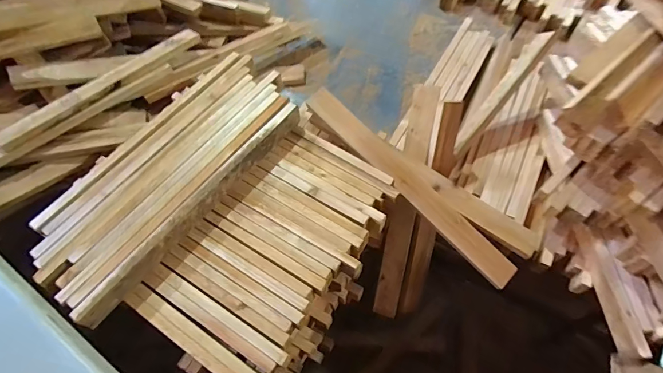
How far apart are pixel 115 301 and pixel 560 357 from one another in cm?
121.3

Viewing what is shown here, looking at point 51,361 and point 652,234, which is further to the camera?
point 51,361

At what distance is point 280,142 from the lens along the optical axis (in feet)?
2.482

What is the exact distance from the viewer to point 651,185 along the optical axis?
1.884ft

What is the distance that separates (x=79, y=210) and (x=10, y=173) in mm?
228

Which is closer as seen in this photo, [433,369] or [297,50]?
[297,50]

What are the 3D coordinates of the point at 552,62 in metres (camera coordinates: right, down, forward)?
(0.446, -0.251, 0.787)

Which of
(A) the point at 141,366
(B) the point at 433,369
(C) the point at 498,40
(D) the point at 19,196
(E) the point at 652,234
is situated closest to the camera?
(E) the point at 652,234

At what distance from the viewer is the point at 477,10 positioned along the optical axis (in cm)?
112.2

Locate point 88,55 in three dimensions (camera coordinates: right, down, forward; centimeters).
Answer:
(-57.1, -30.7, 91.3)

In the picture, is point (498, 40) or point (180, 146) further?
point (498, 40)

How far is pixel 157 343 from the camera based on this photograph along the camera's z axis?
1.163 metres

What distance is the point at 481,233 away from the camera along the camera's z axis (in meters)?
0.719

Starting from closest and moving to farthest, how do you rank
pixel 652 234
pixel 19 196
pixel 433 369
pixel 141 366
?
pixel 652 234
pixel 19 196
pixel 141 366
pixel 433 369

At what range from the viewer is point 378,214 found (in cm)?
66.7

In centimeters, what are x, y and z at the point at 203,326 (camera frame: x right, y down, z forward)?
(-20.0, 22.0, 60.8)

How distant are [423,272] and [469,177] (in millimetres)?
237

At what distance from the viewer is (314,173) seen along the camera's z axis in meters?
0.719

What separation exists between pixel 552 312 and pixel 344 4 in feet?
3.765

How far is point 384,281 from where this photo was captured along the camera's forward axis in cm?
83.5

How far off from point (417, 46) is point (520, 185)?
495 millimetres

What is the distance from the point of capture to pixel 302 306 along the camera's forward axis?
0.602 meters

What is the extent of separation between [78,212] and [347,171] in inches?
17.92
